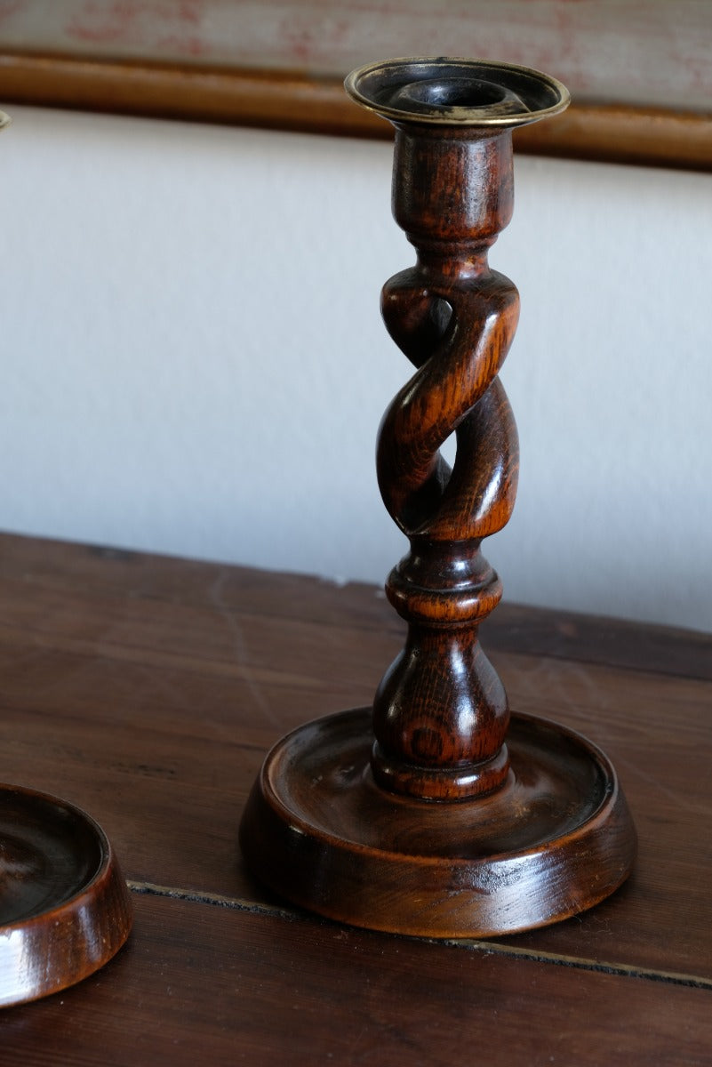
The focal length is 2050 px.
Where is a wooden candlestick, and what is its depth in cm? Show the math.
Pixel: (439, 706)
Edges: (433, 930), (459, 60)
Size in the image = sqrt((459 - 433)^2 + (930 - 60)^2) = 870 px
Real size: about 30.5 cm
Distance = focal length * real size / size in the image = 2050 * 30.5 / 870 = 71.9 cm
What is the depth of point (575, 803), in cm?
75.3
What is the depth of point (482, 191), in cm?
68.5
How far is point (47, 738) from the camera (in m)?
0.848
